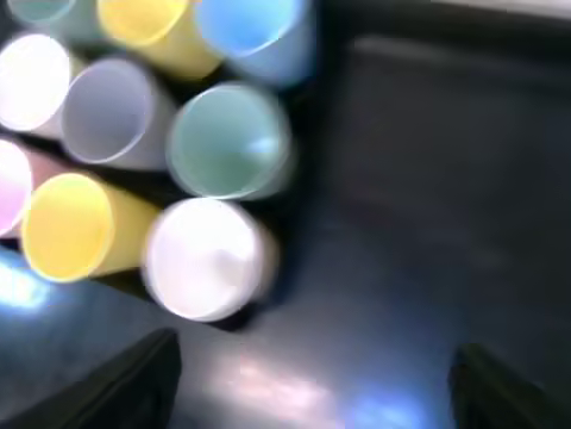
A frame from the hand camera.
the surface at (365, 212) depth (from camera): 279 mm
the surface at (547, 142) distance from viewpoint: 249 mm
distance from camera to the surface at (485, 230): 258 mm
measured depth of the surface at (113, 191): 248 mm
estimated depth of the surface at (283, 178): 259 mm
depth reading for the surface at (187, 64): 269 mm
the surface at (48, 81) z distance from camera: 279 mm
